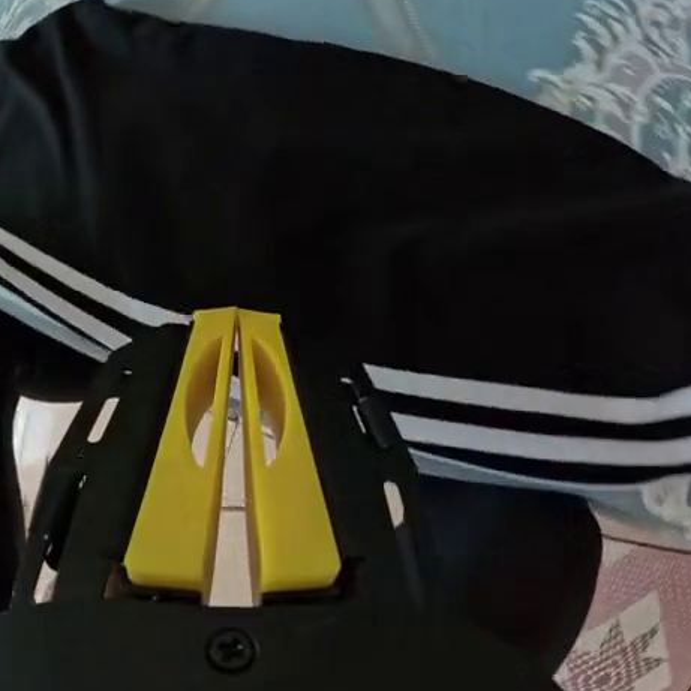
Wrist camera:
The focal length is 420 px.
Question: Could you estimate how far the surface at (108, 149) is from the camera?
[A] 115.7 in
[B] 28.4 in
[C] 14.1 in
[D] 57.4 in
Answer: [C]

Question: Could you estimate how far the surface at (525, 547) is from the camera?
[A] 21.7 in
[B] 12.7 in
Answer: [B]

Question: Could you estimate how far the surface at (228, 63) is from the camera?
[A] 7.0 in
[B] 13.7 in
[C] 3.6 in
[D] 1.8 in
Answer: [B]

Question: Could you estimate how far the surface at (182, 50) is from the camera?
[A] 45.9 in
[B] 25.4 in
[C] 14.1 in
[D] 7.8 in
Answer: [C]

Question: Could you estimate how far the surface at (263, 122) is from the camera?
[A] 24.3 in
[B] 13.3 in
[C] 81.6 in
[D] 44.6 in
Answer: [B]

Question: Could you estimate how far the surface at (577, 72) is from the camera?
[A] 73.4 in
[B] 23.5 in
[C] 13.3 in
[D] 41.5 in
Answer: [C]

